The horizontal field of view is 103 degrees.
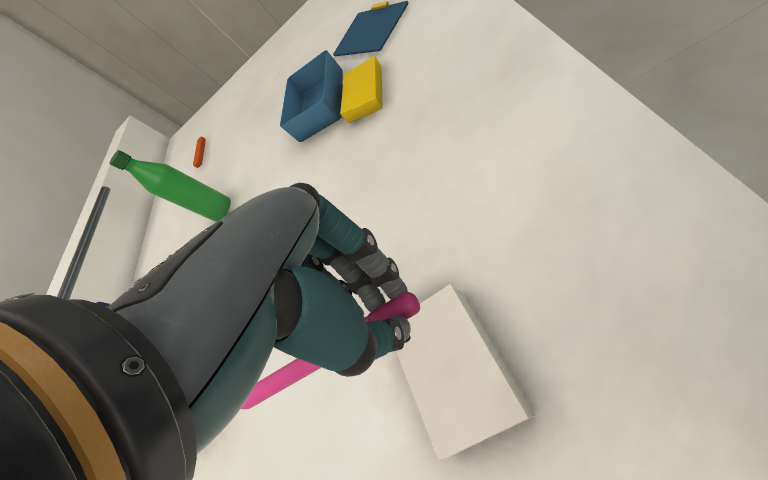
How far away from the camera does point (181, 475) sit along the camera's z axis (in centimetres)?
5.8

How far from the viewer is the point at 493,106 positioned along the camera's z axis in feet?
1.376

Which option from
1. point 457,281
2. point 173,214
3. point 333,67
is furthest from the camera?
point 173,214

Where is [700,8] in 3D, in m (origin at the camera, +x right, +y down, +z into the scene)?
(1.195, -0.874, 1.162)

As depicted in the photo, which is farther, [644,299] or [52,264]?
[52,264]

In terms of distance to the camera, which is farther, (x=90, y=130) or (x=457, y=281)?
(x=90, y=130)

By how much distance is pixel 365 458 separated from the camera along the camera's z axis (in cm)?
33.1

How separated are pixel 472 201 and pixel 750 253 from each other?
0.759 ft

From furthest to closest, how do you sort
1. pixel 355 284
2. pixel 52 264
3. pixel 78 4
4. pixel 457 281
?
pixel 78 4 → pixel 52 264 → pixel 457 281 → pixel 355 284

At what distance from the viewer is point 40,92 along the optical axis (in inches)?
52.62

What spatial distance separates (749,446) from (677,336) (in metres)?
0.071

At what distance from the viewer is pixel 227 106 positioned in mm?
1017

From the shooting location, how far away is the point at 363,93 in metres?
0.556

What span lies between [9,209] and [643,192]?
1.728 metres

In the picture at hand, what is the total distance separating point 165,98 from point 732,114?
2.554 m

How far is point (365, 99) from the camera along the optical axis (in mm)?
546

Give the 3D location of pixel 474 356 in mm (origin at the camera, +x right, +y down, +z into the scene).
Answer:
(82, 105, 278)

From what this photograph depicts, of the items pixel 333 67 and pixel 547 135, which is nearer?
pixel 547 135

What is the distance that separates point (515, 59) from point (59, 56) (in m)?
2.145

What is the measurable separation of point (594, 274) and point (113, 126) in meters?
2.096

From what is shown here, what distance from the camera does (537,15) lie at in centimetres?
158.7

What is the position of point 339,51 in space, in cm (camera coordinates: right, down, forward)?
(-10.3, -43.7, 71.3)

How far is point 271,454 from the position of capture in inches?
15.70
